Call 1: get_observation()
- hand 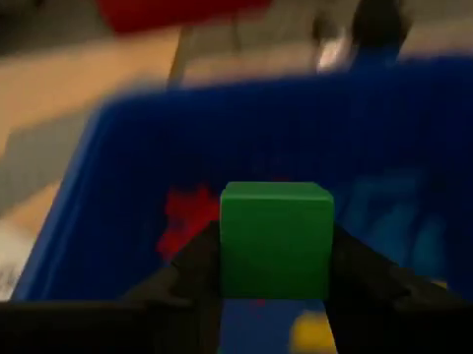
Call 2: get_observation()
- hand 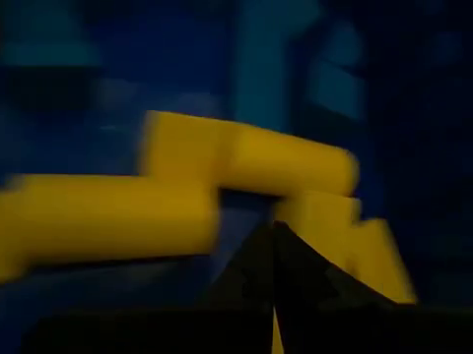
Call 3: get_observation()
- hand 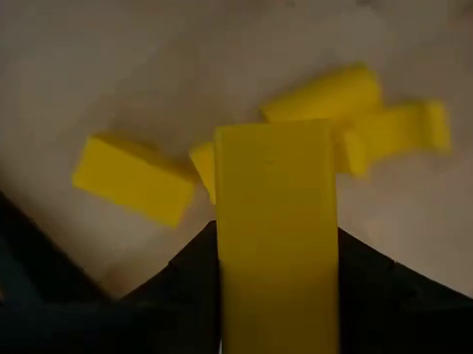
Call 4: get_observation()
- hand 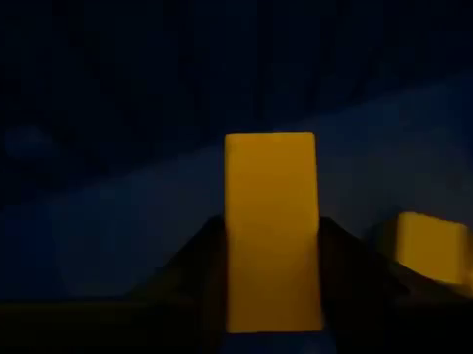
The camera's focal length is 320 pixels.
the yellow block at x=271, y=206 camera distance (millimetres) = 93
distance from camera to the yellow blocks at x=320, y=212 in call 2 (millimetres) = 139
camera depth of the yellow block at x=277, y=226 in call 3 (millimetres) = 78
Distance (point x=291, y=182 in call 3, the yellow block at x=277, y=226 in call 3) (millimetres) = 11
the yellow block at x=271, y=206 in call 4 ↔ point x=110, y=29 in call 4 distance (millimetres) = 77
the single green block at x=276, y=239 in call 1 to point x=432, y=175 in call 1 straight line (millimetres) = 405
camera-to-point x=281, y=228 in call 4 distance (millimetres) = 91
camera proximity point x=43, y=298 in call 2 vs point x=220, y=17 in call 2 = point x=43, y=298 in call 2
